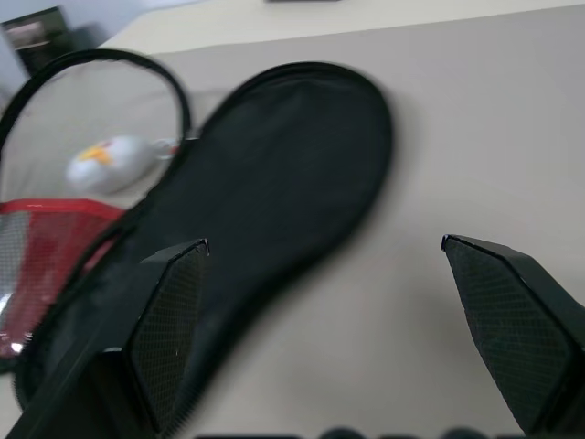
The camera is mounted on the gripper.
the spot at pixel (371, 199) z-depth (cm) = 19.2
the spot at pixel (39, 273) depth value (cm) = 24.3
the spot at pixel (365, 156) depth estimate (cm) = 21.3
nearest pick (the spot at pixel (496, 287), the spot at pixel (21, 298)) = spot at pixel (496, 287)
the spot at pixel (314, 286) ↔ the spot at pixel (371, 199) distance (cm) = 5.7
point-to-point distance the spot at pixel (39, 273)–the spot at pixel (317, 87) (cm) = 23.9
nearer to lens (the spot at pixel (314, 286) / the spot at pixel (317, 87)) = spot at pixel (314, 286)
